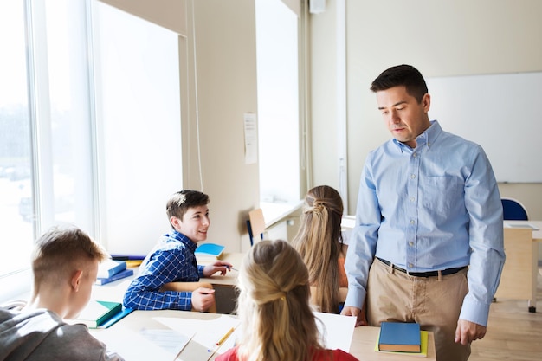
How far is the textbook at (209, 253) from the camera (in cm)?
273.4
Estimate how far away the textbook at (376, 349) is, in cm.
149.5
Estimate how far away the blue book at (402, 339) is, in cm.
151.0
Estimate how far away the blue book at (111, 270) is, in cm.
234.4
